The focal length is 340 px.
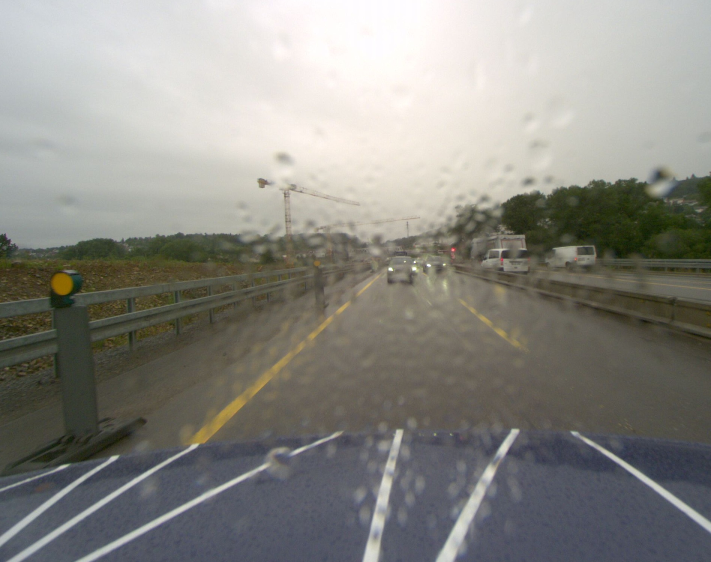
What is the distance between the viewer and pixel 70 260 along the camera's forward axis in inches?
631

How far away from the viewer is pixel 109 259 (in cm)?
1682

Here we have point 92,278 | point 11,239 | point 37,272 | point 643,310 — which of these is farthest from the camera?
point 11,239

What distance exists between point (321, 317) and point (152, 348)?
385 centimetres

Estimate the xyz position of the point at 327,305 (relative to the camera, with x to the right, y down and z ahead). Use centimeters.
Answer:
(-85, 82, 1229)

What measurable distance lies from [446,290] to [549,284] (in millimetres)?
5024

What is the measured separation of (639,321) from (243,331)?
29.2ft

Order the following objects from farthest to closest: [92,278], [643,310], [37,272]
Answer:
[92,278] > [37,272] > [643,310]

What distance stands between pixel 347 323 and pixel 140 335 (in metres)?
4.16

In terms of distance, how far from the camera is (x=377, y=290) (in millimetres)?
16357

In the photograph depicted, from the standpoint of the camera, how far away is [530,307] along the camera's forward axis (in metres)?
9.75

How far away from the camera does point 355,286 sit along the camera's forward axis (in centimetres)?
1921

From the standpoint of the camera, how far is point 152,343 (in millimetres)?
8229

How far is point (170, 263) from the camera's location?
21115 mm

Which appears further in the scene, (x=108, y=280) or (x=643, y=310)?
(x=108, y=280)

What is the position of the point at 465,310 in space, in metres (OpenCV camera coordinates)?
(3.31, 0.87, 9.82)

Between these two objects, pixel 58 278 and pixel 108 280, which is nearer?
pixel 58 278

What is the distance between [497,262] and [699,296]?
10.3 metres

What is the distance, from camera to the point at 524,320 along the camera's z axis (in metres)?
7.98

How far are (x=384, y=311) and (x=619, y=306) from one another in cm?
603

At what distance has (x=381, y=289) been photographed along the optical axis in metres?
17.1

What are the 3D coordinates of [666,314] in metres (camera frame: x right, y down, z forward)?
(6.01, 0.66, 5.88)

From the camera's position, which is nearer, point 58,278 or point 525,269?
point 58,278
